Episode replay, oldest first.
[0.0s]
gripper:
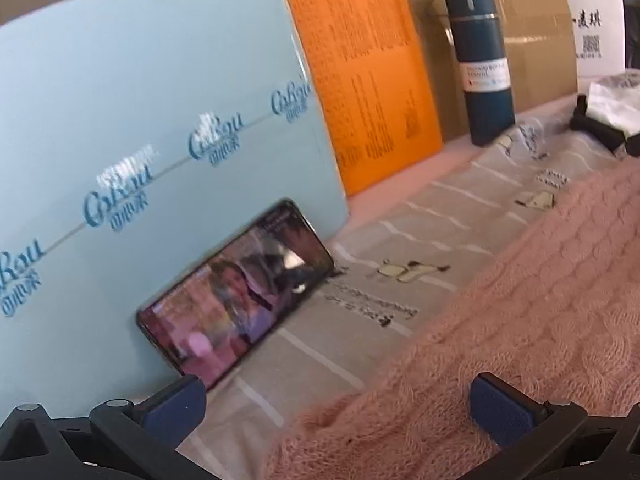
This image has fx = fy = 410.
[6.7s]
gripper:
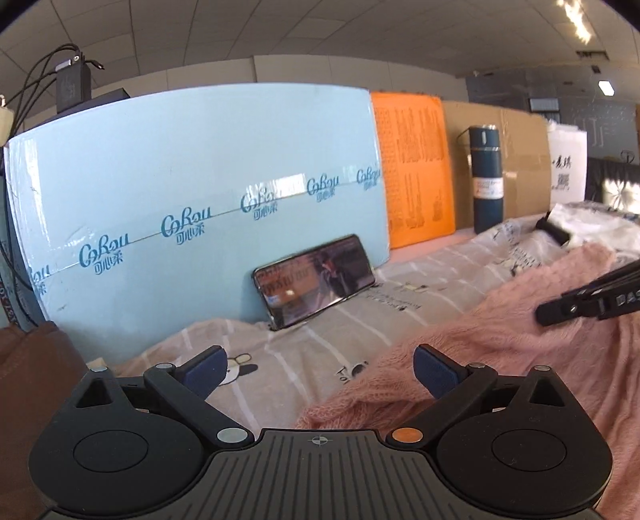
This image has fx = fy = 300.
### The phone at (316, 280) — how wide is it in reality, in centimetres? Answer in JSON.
{"result_cm": 7.3}

